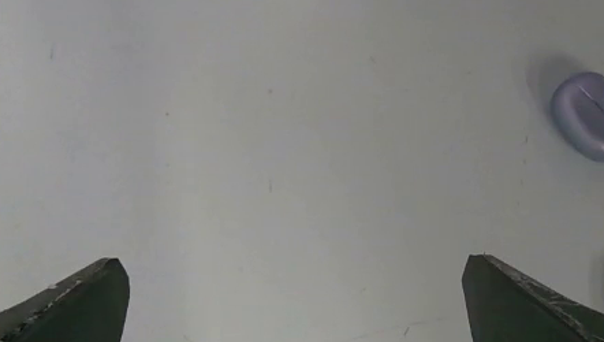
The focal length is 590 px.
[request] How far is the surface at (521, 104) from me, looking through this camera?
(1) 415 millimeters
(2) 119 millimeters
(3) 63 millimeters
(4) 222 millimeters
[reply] (1) 415 millimeters
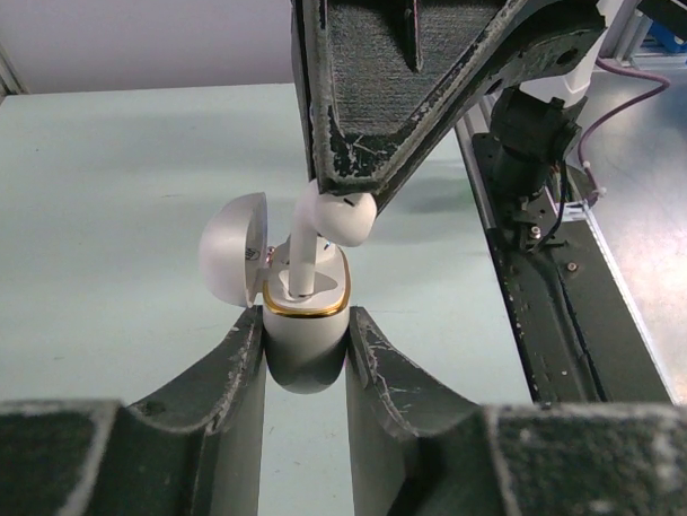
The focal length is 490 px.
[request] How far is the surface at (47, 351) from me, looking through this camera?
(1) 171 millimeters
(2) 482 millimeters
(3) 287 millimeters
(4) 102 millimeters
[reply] (2) 482 millimeters
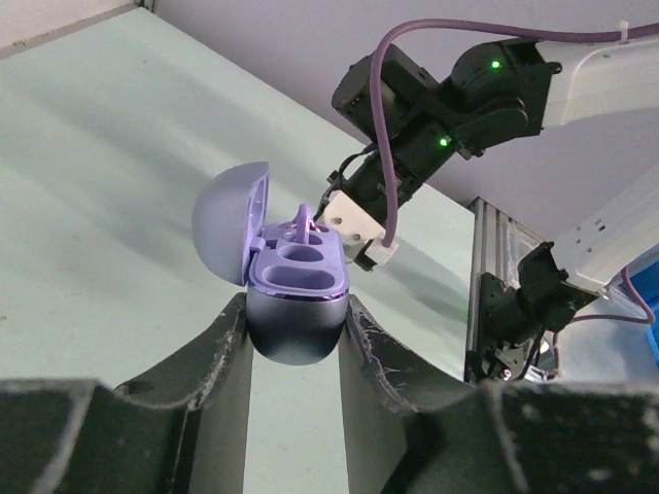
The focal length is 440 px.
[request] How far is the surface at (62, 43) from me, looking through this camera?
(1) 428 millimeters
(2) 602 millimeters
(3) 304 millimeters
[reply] (2) 602 millimeters
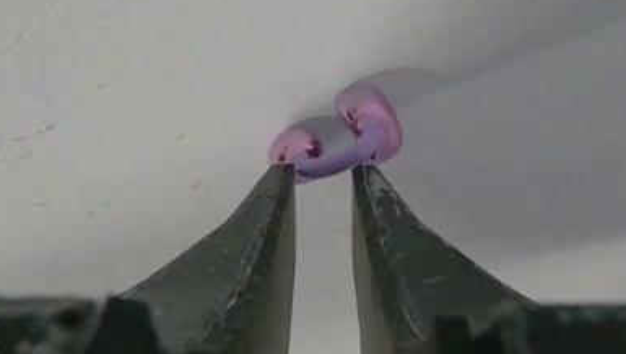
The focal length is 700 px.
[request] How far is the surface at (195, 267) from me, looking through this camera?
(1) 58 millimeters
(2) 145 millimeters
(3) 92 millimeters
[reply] (3) 92 millimeters
